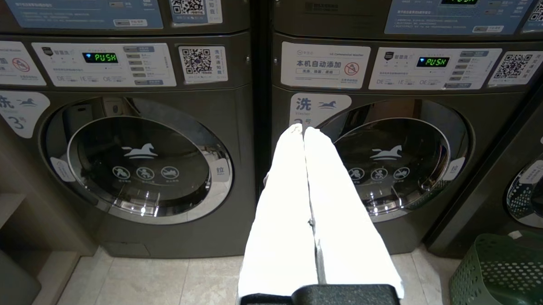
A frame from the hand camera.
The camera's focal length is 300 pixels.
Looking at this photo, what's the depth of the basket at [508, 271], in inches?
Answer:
Around 44.9 inches
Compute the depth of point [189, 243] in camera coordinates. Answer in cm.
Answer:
Around 120.9 centimeters
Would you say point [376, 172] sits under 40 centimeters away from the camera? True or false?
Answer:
False
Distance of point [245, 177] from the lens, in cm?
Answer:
Around 96.3 centimeters
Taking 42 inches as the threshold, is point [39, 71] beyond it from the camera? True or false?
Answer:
False
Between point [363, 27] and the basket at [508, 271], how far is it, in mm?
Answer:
Around 1157 millimeters
